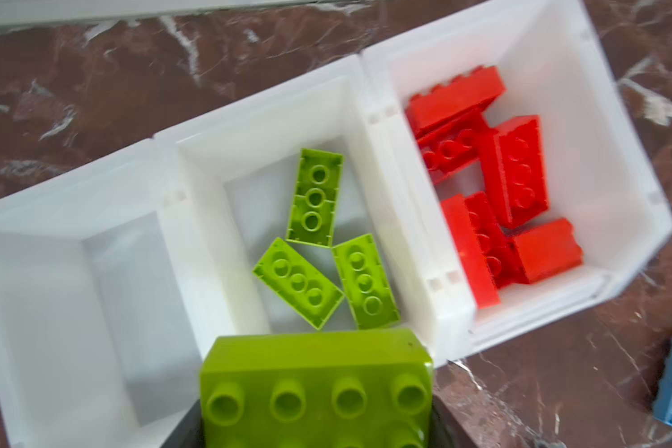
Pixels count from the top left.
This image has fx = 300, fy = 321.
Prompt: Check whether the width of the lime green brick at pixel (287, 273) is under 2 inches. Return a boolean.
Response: true

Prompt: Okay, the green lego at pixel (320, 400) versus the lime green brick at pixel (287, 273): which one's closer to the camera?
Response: the green lego

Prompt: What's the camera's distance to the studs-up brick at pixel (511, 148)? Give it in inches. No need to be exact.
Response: about 8 inches

